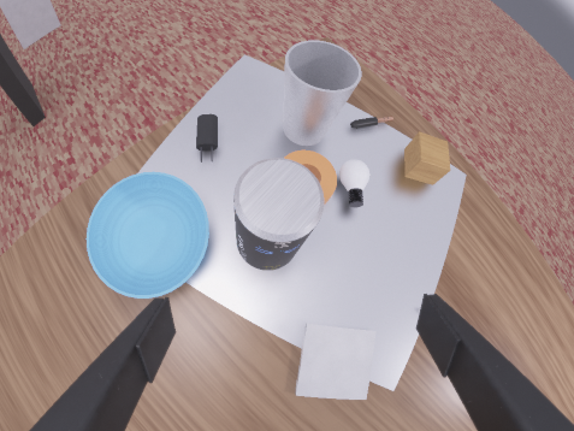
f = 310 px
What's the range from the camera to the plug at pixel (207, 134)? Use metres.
0.348 m
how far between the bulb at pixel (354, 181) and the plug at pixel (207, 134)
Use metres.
0.178 m
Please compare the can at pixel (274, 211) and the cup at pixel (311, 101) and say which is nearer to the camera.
the can
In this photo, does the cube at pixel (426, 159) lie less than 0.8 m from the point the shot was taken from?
yep
